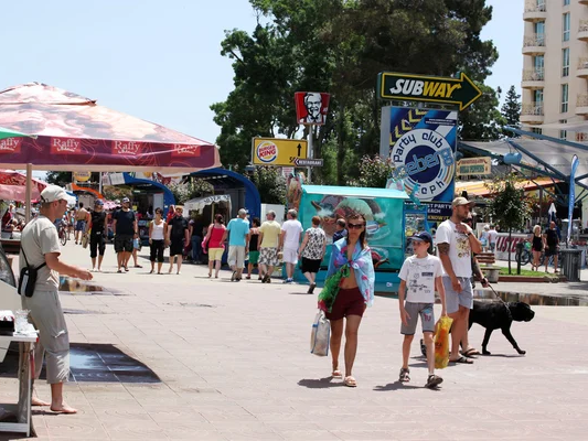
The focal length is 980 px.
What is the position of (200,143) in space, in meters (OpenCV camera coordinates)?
(-1.05, -0.86, 10.95)

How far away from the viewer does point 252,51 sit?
57.4 metres

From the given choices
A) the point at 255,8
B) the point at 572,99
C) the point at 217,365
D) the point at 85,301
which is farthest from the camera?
the point at 572,99

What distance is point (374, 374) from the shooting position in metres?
10.0

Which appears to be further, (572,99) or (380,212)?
(572,99)

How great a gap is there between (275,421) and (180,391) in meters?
1.35

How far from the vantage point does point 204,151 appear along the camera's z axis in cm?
1094

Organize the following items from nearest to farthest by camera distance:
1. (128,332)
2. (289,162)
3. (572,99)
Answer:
(128,332) → (289,162) → (572,99)

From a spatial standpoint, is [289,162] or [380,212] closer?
[380,212]

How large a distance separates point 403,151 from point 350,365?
2003cm

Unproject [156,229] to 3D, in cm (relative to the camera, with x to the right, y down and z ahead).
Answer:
(-354, 24, 2515)

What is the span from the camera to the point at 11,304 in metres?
8.56

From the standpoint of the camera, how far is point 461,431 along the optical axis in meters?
7.33

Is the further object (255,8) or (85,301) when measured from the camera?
(255,8)

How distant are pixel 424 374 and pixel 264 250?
42.4 ft

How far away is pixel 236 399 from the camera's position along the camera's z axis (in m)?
8.27

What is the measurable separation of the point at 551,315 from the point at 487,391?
8898mm

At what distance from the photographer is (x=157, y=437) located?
21.9 ft

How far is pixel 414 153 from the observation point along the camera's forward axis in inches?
1144

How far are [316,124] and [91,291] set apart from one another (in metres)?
28.5

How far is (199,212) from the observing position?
35309mm

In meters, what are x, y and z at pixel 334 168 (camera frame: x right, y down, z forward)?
(2.86, -3.68, 68.85)

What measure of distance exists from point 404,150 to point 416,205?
5.76 meters
